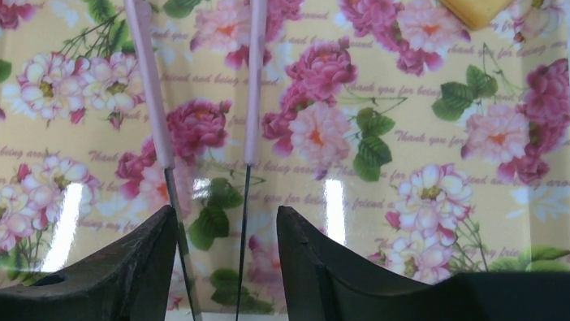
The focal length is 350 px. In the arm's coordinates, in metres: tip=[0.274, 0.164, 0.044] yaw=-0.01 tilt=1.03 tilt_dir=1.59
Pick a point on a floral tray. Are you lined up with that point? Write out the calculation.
Floral tray: at (416, 117)
Going straight down, the gripper lands at: (232, 213)
Gap right in the image ≈ 0.093 m
Gap up in the image ≈ 0.048 m
Image right, in the arm's axes = (cos(yaw), sin(yaw)) = (cos(-0.01), sin(-0.01)) = (1.000, -0.010)
Image up, in the arm's axes = (-sin(yaw), cos(yaw)) = (0.010, 1.000)
Move = gap right × image right + gap up × image up = 0.093 × (1.000, -0.010) + 0.048 × (0.010, 1.000) = (0.093, 0.047) m
New position = tip + move = (0.274, 0.164) + (0.093, 0.047) = (0.367, 0.211) m
Length of the move = √(0.093² + 0.047²) = 0.104 m
Lined up (within 0.02 m)? 0.104 ≥ 0.02, so no
